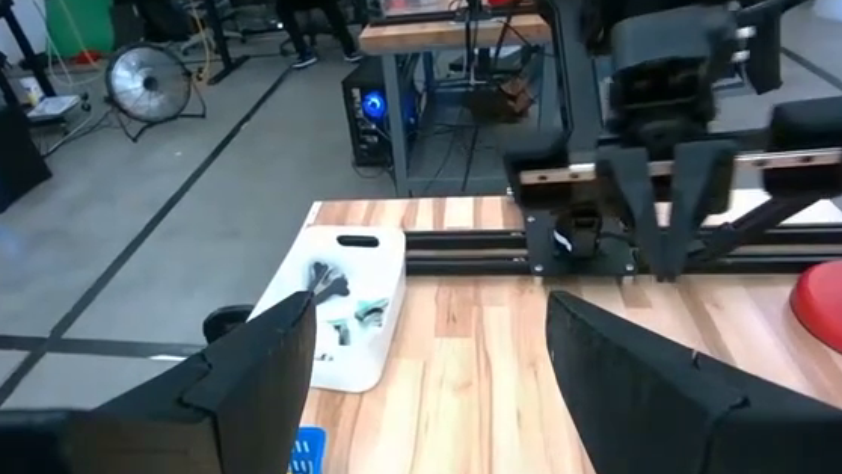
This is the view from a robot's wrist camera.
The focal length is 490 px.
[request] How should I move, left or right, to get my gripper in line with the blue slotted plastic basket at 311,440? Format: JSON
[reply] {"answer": "left"}
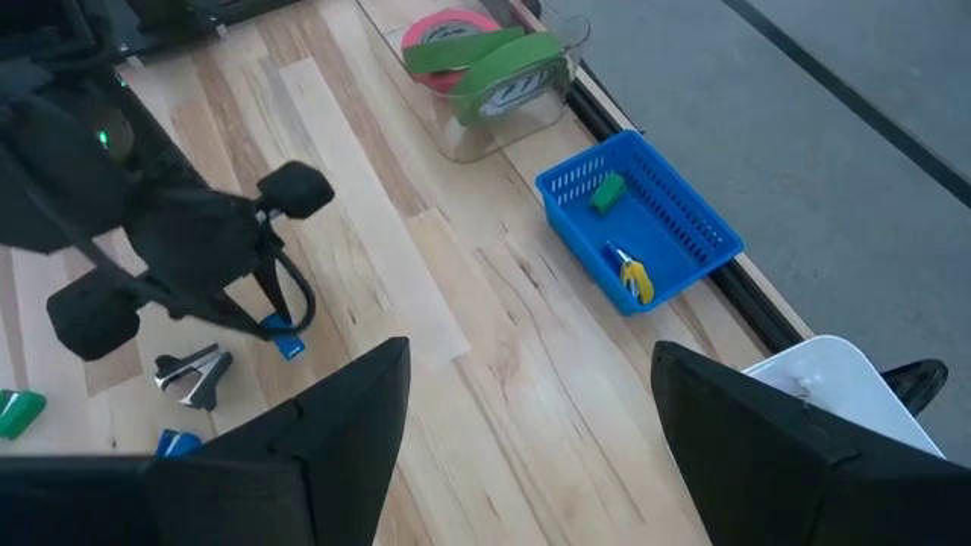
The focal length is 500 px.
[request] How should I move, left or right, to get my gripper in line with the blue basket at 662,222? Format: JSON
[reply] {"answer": "right"}
